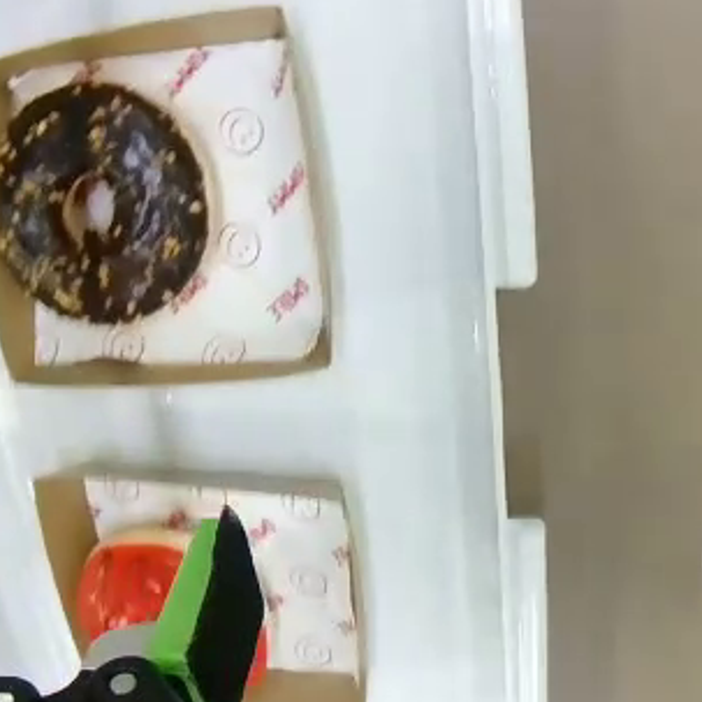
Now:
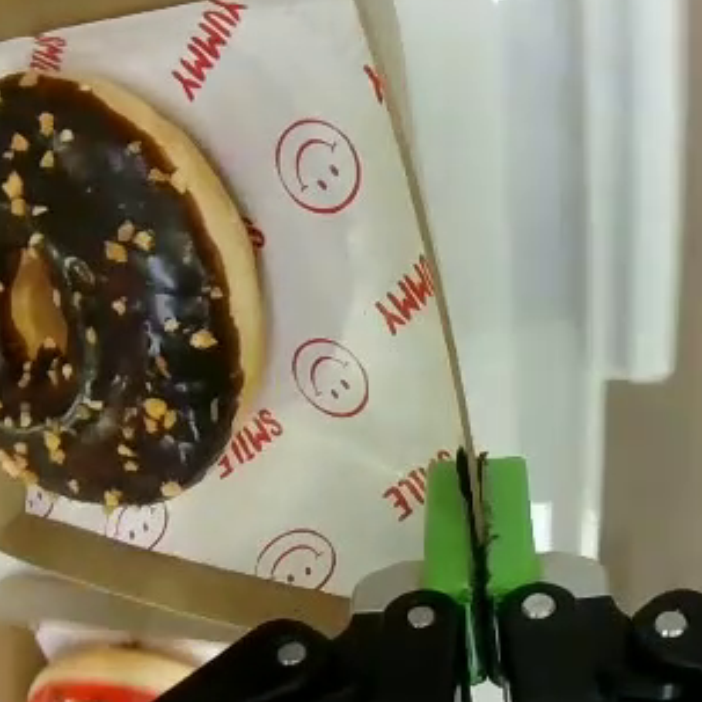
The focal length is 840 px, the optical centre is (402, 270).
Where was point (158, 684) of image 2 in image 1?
[187, 534]
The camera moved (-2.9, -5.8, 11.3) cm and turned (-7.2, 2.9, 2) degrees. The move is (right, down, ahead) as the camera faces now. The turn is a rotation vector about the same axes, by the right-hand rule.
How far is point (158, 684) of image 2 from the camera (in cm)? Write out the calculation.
In image 1: (187, 534)
Lens distortion: too large to triangulate
Depth ≈ 23.9 cm
